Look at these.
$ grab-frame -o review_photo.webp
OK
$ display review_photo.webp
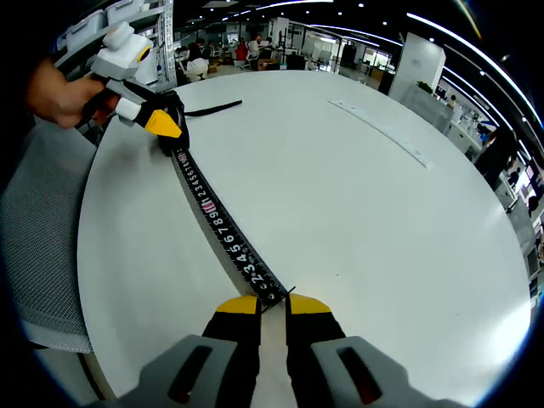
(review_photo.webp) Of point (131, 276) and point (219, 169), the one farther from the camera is point (219, 169).
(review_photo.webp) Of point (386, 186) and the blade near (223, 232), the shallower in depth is the blade near (223, 232).
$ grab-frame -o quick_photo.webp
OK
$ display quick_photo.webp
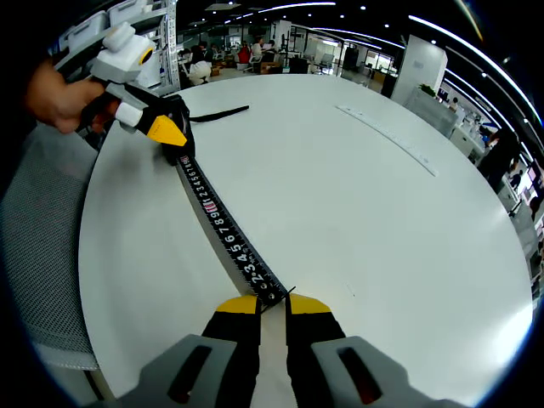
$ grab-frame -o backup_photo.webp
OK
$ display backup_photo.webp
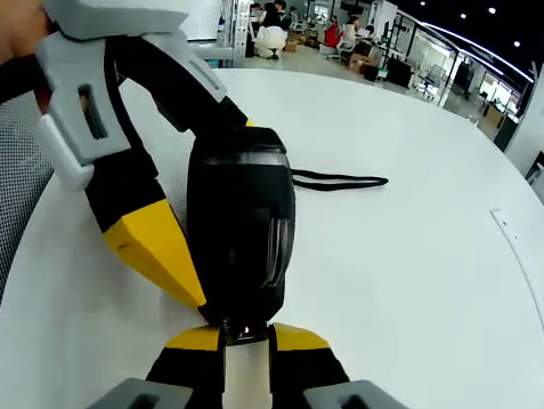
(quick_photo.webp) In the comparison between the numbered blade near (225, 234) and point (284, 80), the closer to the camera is the numbered blade near (225, 234).
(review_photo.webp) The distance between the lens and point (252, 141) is 24.4 centimetres.
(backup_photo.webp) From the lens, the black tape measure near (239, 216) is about 8.6 centimetres away.
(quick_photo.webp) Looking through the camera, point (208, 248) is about 14.7 centimetres away.
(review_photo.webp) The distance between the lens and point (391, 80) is 317.9 centimetres.
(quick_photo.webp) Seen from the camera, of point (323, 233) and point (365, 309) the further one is point (323, 233).
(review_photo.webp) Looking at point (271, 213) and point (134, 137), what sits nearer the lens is point (271, 213).
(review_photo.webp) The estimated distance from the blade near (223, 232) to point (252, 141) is 15.4 centimetres.
